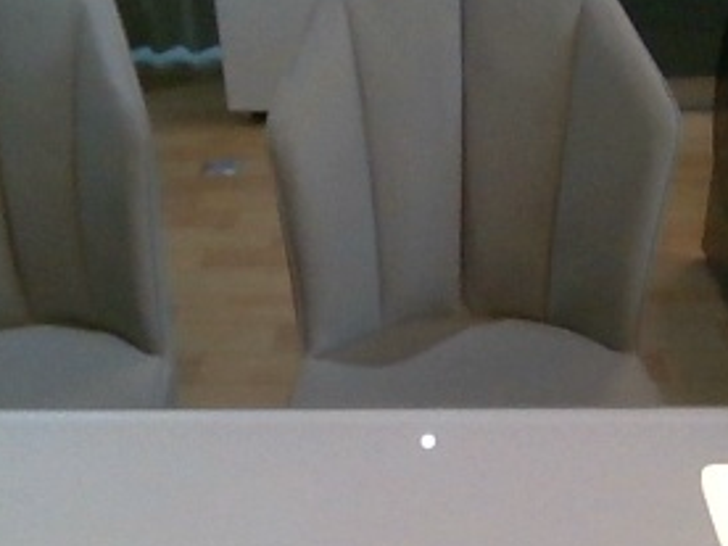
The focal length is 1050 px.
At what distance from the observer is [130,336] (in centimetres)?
139.1

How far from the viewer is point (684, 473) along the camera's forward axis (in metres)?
0.696

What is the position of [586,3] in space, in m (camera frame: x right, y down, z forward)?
(0.248, -0.295, 1.198)

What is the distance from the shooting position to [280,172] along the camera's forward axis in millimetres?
1234

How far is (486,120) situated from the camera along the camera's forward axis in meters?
1.269

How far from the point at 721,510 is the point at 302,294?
73.3 centimetres

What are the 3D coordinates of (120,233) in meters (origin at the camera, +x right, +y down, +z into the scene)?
(-0.299, -0.046, 1.319)

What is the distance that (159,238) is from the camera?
4.412 ft

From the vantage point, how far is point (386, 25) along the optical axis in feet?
4.053

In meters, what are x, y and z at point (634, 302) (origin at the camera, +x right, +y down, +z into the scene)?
(0.332, 0.037, 1.284)

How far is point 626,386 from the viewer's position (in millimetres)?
1260

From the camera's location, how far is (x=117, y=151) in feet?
4.178

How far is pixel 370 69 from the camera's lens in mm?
1246
